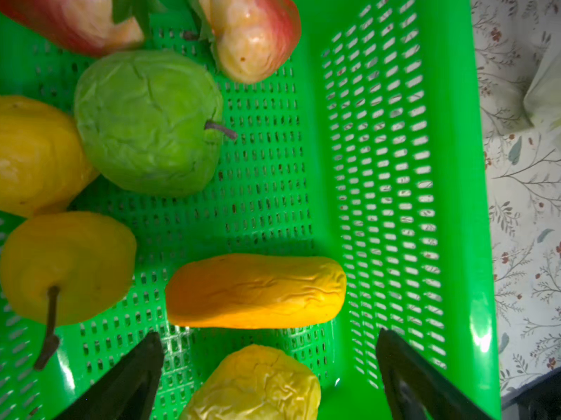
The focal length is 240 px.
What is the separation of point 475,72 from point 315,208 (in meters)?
0.119

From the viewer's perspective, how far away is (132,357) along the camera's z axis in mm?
75

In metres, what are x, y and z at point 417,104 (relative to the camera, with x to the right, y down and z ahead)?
(0.072, -0.052, 0.128)

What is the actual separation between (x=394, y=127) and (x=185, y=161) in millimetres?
118

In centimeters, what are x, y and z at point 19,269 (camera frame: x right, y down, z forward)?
(-10.9, 2.3, 9.4)

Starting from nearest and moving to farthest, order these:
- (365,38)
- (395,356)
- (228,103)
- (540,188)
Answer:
(395,356), (365,38), (228,103), (540,188)

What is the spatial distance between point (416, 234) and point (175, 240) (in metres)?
0.153

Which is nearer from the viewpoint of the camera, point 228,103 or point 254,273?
point 254,273

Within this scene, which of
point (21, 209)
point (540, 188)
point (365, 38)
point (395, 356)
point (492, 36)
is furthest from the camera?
point (540, 188)

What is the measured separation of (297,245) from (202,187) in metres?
0.092

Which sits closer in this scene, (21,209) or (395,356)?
(395,356)

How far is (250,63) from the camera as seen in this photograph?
13.8 centimetres

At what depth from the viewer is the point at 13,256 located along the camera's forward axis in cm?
9.7

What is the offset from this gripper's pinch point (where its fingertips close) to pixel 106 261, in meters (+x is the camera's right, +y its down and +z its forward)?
(-0.080, -0.027, 0.018)

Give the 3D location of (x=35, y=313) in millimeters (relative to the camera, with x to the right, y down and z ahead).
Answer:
(-105, 41, 96)

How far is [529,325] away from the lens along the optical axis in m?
0.288

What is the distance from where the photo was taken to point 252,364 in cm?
14.2

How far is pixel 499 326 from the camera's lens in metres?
0.272

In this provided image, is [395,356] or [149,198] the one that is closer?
[395,356]

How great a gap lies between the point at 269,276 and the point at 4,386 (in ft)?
0.469

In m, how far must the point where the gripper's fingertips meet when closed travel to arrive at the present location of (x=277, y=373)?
0.062

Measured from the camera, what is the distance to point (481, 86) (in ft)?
0.845

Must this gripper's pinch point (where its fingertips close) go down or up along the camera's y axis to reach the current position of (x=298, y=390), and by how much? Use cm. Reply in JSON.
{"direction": "down", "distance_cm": 4.8}

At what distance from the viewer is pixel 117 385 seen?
6.5cm

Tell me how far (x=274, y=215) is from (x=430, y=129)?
0.360 ft

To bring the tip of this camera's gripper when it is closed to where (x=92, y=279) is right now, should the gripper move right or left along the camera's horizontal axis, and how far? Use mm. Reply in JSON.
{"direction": "left", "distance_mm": 82}

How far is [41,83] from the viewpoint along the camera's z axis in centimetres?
13.6
